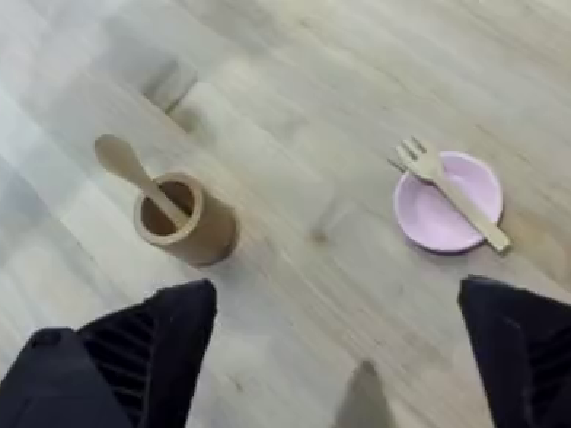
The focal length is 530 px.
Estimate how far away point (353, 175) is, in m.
0.434
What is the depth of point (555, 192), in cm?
39.3
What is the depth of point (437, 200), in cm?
40.7
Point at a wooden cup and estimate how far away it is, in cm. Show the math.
Pixel: (203, 242)
Edge pixels: (164, 250), (210, 193)
Size in pixels = sqrt((210 - 164)**2 + (250 - 193)**2) = 73 px
Physical size ~ 5.4 cm
Distance = focal length * physical size / size in pixels = 530 * 5.4 / 73 = 39.2 cm
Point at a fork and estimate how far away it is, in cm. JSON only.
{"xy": [420, 157], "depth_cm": 41.6}
